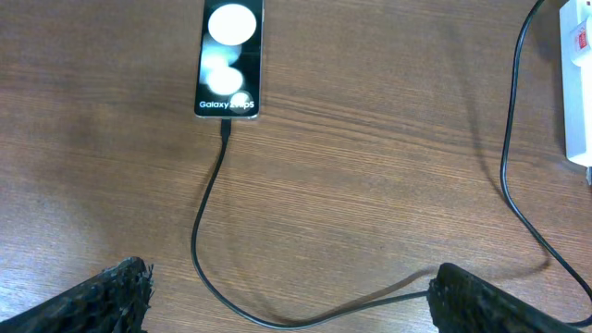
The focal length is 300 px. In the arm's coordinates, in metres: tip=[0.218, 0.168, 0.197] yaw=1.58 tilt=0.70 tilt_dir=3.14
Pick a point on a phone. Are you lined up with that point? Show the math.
Phone: at (228, 68)
Where the gripper would land if lowered straight down: (292, 257)
Gap right in the picture ~ -0.074 m
Gap up in the picture ~ 0.206 m
Picture right, in the arm's axes = (cos(yaw), sin(yaw)) = (cos(1.58), sin(1.58)) = (-0.009, 1.000)
Picture up, in the arm's axes = (-sin(yaw), cos(yaw)) = (-1.000, -0.009)
Move = gap right * picture right + gap up * picture up = -0.074 * (-0.009, 1.000) + 0.206 * (-1.000, -0.009) = (-0.205, -0.076) m
New position = tip + move = (0.218, 0.168) + (-0.205, -0.076) = (0.013, 0.092) m
Distance to move = sqrt((-0.205)**2 + (-0.076)**2) = 0.219 m
Lined up (within 0.02 m)? 0.219 >= 0.02, so no
